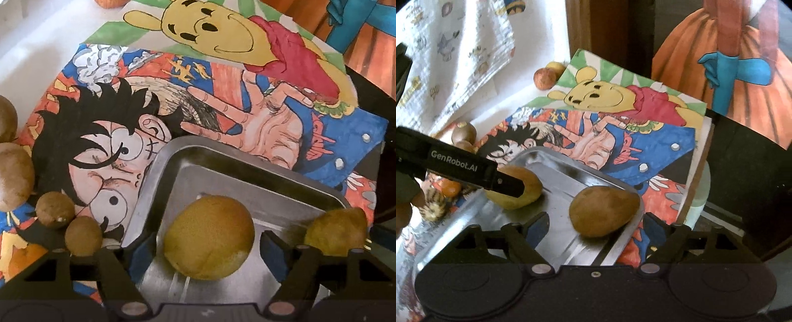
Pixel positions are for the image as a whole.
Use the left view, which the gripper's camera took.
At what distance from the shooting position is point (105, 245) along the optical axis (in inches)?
6.50

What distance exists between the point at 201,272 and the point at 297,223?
11.4 centimetres

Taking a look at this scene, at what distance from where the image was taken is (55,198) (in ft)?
0.495

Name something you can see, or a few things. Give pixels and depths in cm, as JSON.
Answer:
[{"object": "steel tray", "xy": [169, 156], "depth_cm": 19.8}]

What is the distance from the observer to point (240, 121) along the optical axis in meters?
0.238

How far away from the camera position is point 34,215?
0.519ft

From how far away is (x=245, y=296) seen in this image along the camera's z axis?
0.556 feet

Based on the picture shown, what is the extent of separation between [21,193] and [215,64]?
0.691ft

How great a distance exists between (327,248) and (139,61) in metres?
0.245

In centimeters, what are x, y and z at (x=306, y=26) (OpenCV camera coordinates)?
(27.3, -35.1, 53.7)

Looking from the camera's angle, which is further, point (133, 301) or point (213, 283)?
point (213, 283)

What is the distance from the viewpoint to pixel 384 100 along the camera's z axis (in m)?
0.614

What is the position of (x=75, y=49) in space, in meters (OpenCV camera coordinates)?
(-0.142, -0.131, 0.247)

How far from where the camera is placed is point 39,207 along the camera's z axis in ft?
0.477

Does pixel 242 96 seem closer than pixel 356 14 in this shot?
Yes

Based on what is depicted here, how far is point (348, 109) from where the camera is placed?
0.783 ft

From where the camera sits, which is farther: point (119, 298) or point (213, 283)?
point (213, 283)

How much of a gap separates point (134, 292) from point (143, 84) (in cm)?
21.1
